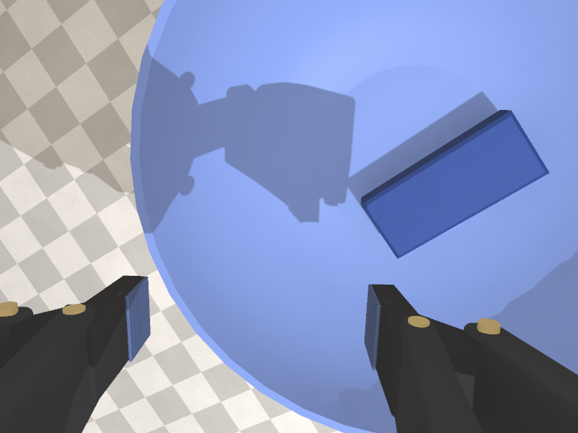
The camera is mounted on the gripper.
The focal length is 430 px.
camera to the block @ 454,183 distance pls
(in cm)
around 15.3 centimetres
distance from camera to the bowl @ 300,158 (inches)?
around 7.0 inches
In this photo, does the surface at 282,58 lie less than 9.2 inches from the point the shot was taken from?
yes
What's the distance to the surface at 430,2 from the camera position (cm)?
around 15.0 centimetres
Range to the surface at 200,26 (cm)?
around 13.3 centimetres
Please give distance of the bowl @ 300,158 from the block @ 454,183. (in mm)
around 60 millimetres
